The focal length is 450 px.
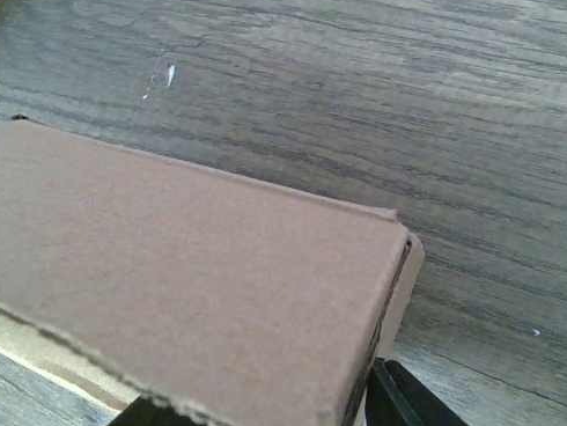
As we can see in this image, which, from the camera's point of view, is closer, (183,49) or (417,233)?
(417,233)

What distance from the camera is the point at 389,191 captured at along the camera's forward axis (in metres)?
0.19

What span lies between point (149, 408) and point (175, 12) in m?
0.22

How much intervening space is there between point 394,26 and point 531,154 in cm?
8.2

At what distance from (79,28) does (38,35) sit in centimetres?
2.9

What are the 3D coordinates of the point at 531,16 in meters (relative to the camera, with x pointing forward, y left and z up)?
(0.187, -0.102, 0.081)

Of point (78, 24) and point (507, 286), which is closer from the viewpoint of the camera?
point (507, 286)

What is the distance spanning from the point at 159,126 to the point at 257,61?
0.06m

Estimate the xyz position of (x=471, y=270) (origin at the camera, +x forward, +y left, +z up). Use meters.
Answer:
(0.177, -0.074, -0.023)

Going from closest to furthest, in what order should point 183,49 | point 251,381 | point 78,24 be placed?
point 251,381 < point 183,49 < point 78,24

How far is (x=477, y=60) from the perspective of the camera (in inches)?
7.51

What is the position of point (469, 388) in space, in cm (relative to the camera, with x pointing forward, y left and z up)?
(17.0, -7.1, -6.7)

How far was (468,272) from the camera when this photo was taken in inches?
6.99

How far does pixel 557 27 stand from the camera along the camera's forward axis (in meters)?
0.18

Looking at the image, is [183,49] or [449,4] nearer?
[449,4]

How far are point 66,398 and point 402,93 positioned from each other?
0.710 ft

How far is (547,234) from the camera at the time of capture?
0.564 feet

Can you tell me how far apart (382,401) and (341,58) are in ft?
0.54

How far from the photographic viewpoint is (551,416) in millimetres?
161

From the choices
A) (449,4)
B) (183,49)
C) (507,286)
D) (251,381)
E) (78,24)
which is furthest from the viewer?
(78,24)

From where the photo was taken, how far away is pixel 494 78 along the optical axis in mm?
187

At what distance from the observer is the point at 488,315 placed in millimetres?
173

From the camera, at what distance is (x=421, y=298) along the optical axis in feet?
0.59
